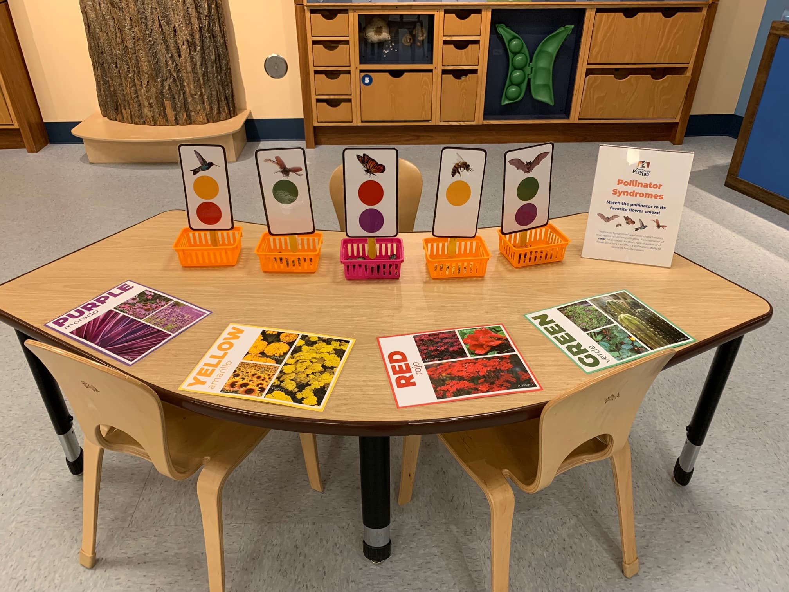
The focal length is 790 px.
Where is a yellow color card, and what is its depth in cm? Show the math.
Position in the image: (271, 366)
Edges: (189, 372), (344, 363)
Apparent size = sqrt((344 - 189)^2 + (372 - 363)^2) = 155 px
True size: about 30.4 cm
Depth = focal length * true size / apparent size = 790 * 30.4 / 155 = 154.9 cm
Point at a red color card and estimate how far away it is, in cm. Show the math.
Position in the image: (454, 365)
Edges: (384, 365), (528, 365)
Apparent size = 528 - 384 = 144 px
True size: about 28.2 cm
Depth = focal length * true size / apparent size = 790 * 28.2 / 144 = 154.7 cm
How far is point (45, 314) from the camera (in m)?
1.69
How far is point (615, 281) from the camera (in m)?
1.82
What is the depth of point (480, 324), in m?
1.67
